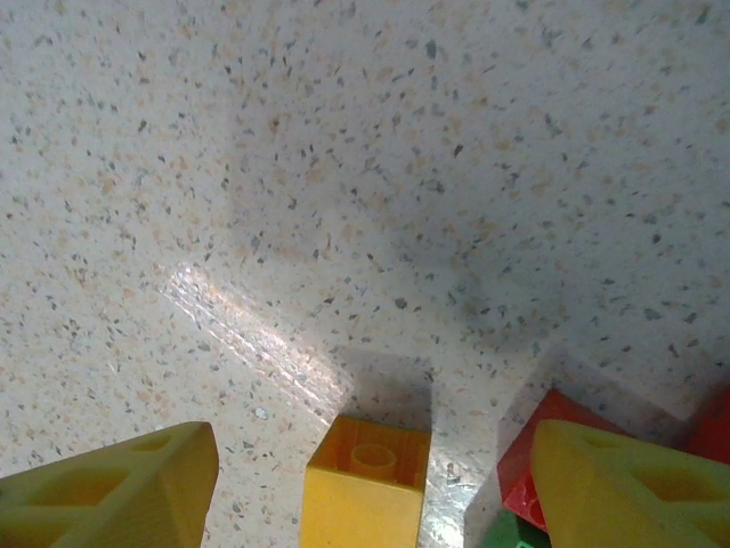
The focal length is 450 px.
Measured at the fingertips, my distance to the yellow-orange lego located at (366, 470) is one inch.
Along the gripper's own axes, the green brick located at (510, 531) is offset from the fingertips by two inches to the right, two inches down and one inch forward.
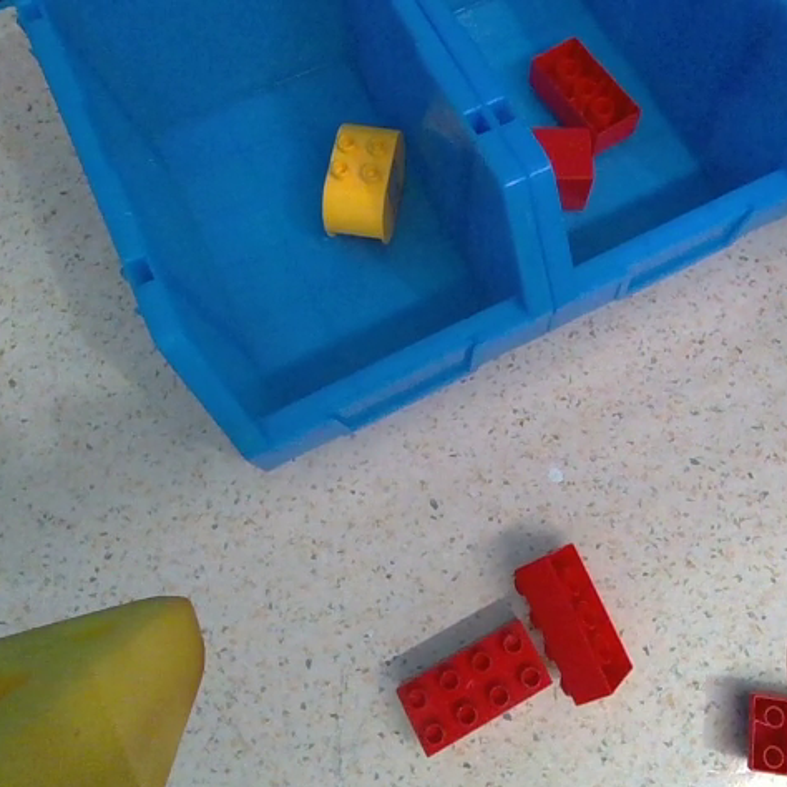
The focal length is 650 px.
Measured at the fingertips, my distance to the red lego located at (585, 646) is eight inches.
